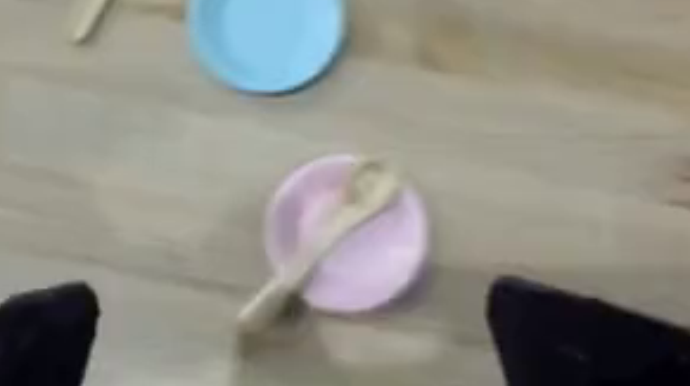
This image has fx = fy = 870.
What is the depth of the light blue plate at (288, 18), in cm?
44.3
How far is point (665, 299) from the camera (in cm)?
42.9
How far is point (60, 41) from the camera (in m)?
0.457
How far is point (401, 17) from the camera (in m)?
0.448
